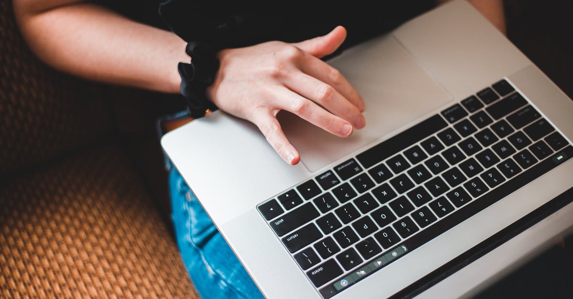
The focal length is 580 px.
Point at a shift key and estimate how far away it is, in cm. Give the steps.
Pixel: (294, 219)
Edge pixels: (273, 229), (315, 208)
Size in pixels = √((315 - 273)² + (229 - 208)²) = 47 px
Real size ≈ 4.4 cm
Distance from the camera = focal length · real size / size in pixels = 580 · 4.4 / 47 = 54.3 cm
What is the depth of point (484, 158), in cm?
56.6
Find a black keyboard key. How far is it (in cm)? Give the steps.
Pixel: (401, 141)
Edge pixels: (360, 161), (443, 120)
Size in pixels = √((443 - 360)² + (161 - 120)²) = 93 px
Real size ≈ 9.2 cm
Distance from the camera = focal length · real size / size in pixels = 580 · 9.2 / 93 = 57.4 cm
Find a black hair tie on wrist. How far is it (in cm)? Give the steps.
Pixel: (198, 77)
Edge pixels: (195, 118), (200, 42)
Size in pixels = √((200 - 195)² + (118 - 42)²) = 76 px
Real size ≈ 7.8 cm
Distance from the camera = focal length · real size / size in pixels = 580 · 7.8 / 76 = 59.5 cm
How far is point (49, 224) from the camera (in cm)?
65.1
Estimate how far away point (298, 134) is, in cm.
58.4
